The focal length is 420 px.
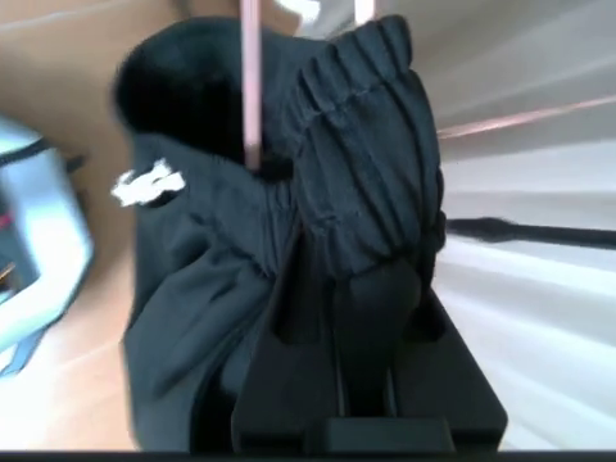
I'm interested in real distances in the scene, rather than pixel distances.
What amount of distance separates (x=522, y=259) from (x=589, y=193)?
247mm

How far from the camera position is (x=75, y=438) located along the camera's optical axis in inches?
43.84

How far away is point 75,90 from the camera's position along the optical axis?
1.05 metres

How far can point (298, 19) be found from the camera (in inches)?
49.99

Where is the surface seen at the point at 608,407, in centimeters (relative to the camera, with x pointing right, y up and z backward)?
(66.1, -38.8, -87.8)

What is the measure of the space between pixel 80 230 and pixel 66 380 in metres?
0.50

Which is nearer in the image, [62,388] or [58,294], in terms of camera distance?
[58,294]

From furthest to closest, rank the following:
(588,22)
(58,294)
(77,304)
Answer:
(77,304)
(58,294)
(588,22)

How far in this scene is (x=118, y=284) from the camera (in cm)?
112.0

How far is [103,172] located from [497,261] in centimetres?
104.9

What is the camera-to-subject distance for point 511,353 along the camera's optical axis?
112.7cm

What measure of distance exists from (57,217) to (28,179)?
9.0cm

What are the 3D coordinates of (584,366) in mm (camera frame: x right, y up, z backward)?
(617, -302, -895)

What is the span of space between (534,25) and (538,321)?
0.66 m

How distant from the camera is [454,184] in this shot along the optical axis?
1080mm

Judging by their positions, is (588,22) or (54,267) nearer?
(588,22)

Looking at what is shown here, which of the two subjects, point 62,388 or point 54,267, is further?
point 62,388

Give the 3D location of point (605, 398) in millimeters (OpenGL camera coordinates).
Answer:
(654, -368, -879)

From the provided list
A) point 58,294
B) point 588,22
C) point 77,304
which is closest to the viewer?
point 588,22

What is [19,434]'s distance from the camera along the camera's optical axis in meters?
1.06

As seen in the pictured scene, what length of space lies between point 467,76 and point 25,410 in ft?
4.47

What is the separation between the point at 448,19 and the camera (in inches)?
33.80

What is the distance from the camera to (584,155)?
0.72 m
